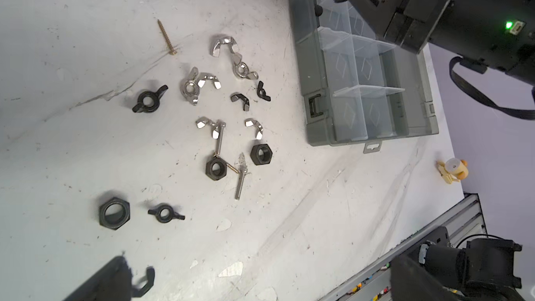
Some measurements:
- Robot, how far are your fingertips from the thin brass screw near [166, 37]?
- 10.3 inches
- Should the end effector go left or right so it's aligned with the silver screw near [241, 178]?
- Left
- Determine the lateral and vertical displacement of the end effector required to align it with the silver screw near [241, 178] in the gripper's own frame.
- 0.9 inches to the left and 4.1 inches down
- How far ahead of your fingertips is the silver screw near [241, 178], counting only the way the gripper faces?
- 7.4 inches
